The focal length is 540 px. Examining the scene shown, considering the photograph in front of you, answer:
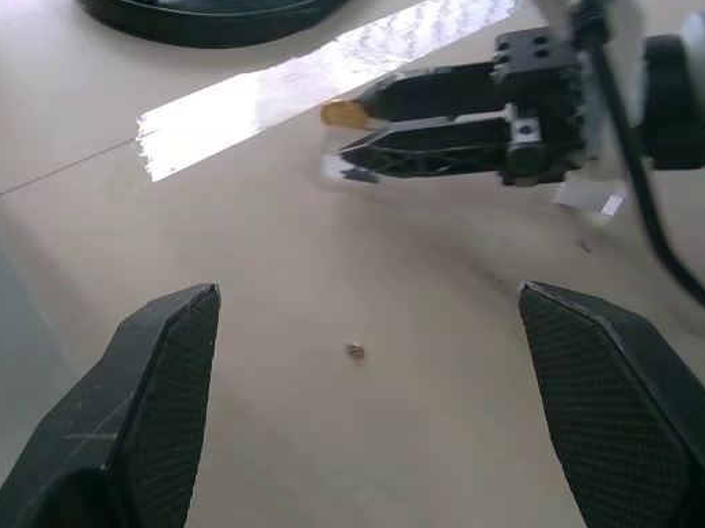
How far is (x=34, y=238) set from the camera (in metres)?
0.248

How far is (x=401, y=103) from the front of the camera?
0.272m

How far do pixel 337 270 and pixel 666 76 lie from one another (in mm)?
158

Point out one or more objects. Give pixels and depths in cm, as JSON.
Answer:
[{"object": "bench", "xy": [295, 255], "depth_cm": 25.1}, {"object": "gold coin", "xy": [337, 114], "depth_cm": 30.8}]

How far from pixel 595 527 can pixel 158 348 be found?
65mm

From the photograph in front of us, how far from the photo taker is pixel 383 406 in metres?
0.203

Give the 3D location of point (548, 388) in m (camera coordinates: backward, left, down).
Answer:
(-0.093, -0.033, 0.021)

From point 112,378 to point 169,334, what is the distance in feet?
0.035

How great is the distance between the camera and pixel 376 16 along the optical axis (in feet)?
1.352

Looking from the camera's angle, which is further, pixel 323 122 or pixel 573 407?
pixel 323 122

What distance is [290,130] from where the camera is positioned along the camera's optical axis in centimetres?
31.6

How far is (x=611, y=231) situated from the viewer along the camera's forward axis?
27.8 centimetres

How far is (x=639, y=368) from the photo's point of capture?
0.069 metres

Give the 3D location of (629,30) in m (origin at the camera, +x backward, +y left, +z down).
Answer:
(-0.200, -0.100, -0.085)

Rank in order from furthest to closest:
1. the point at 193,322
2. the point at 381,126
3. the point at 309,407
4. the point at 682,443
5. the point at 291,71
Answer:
the point at 291,71
the point at 381,126
the point at 309,407
the point at 193,322
the point at 682,443

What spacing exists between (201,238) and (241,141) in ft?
0.260

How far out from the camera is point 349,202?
278 mm

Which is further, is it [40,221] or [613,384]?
[40,221]
